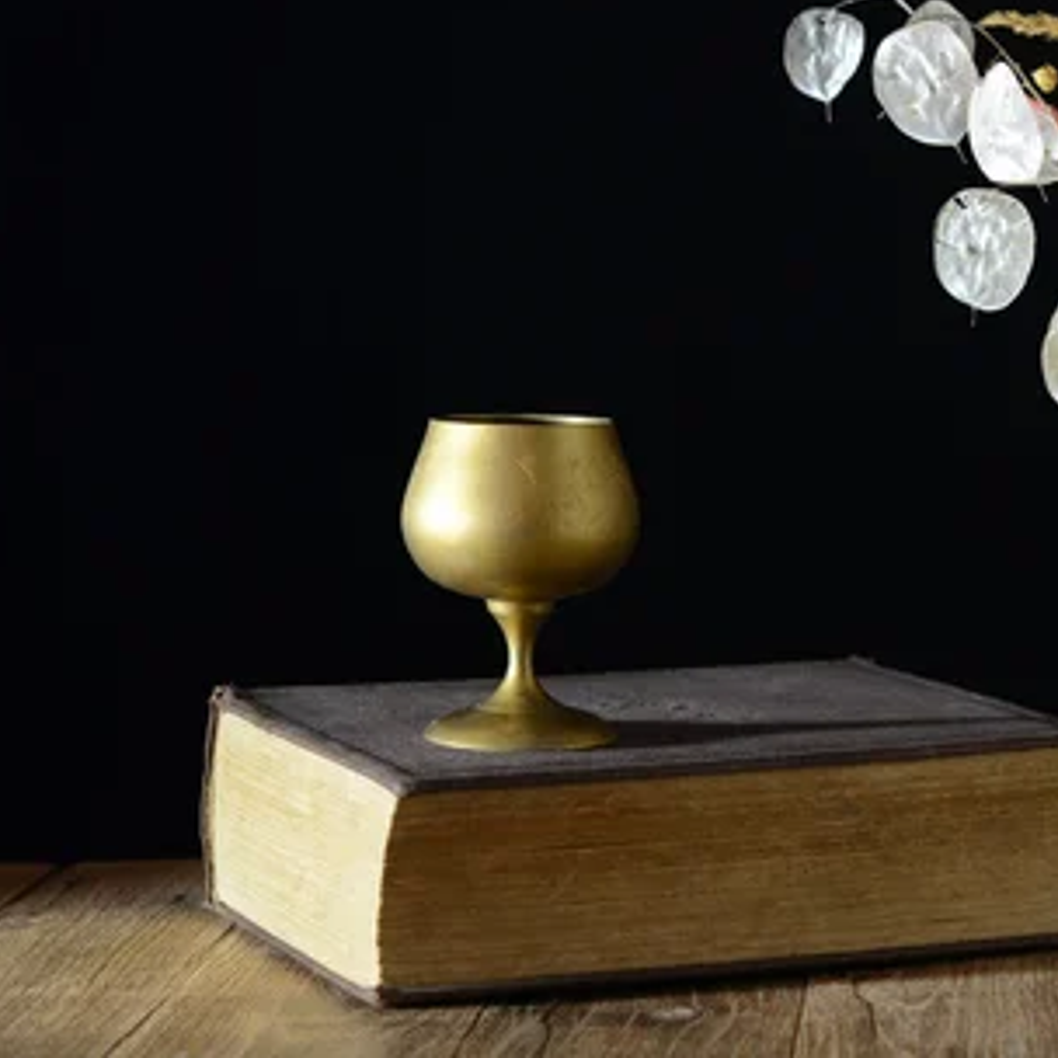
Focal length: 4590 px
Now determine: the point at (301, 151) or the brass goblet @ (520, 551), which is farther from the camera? The point at (301, 151).
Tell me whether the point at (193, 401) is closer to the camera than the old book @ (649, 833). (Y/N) N.
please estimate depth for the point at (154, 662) 184 centimeters.
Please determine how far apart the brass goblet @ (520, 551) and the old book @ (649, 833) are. 11 centimeters.
